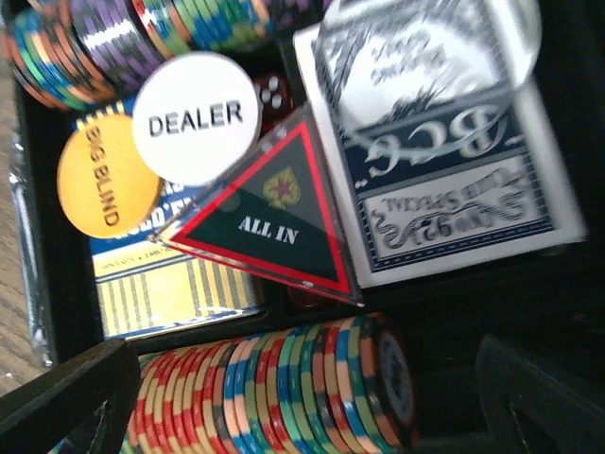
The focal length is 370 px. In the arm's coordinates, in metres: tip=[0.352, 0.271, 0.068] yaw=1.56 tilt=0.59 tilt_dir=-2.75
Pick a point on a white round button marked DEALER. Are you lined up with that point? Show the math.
White round button marked DEALER: pixel (196, 113)
Where the gripper would land: (316, 351)
Offset right in the picture ≈ -0.044 m
Offset up in the picture ≈ 0.077 m
Picture right, in the arm's axes = (cos(yaw), sin(yaw)) = (cos(1.56), sin(1.56)) = (0.011, 1.000)
Picture up, in the arm's axes = (-sin(yaw), cos(yaw)) = (-1.000, 0.011)
Move = offset right × picture right + offset up × picture up = -0.044 × (0.011, 1.000) + 0.077 × (-1.000, 0.011) = (-0.077, -0.043) m
New position = tip + move = (0.352, 0.271) + (-0.077, -0.043) = (0.275, 0.228) m
Distance to move = √((-0.077)² + (-0.043)²) = 0.088 m
Lined up (within 0.02 m)? 0.088 ≥ 0.02, so no
